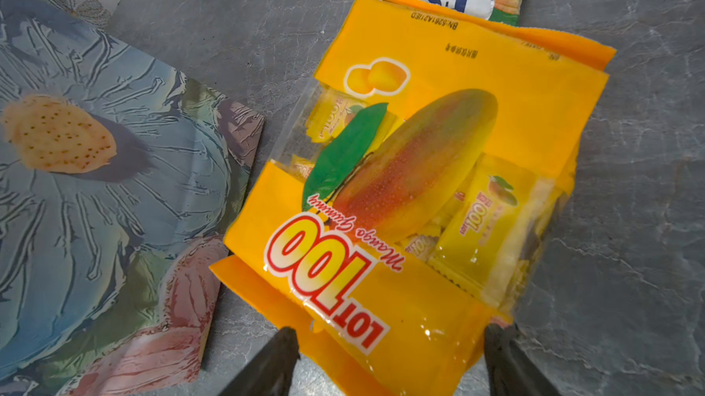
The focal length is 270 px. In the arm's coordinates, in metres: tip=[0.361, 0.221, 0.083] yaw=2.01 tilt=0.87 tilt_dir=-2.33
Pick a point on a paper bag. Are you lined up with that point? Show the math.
Paper bag: pixel (103, 208)
Spot straight below the gripper: (395, 337)
Offset right in the image ≈ -0.147 m
Offset up in the image ≈ 0.054 m
Image right, in the arm's axes = (cos(yaw), sin(yaw)) = (cos(2.01), sin(2.01)) = (-0.425, 0.905)
Image up, in the arm's axes = (-sin(yaw), cos(yaw)) = (-0.905, -0.425)
Move = offset right × image right + offset up × image up = -0.147 × (-0.425, 0.905) + 0.054 × (-0.905, -0.425) = (0.014, -0.156) m
New position = tip + move = (0.361, 0.221) + (0.014, -0.156) = (0.375, 0.065) m
Distance to move = √(0.014² + (-0.156)²) = 0.157 m
Lined up (within 0.02 m)? 0.157 ≥ 0.02, so no
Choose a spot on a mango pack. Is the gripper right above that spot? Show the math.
Mango pack: pixel (429, 159)
Spot straight below the gripper: (395, 337)
Offset right in the image ≈ 0.018 m
Offset up in the image ≈ 0.068 m
Image right, in the arm's axes = (cos(yaw), sin(yaw)) = (cos(2.01), sin(2.01)) = (-0.425, 0.905)
Image up, in the arm's axes = (-sin(yaw), cos(yaw)) = (-0.905, -0.425)
Move = offset right × image right + offset up × image up = 0.018 × (-0.425, 0.905) + 0.068 × (-0.905, -0.425) = (-0.069, -0.013) m
New position = tip + move = (0.361, 0.221) + (-0.069, -0.013) = (0.292, 0.208) m
Distance to move = √((-0.069)² + (-0.013)²) = 0.070 m
Lined up (within 0.02 m)? 0.070 ≥ 0.02, so no
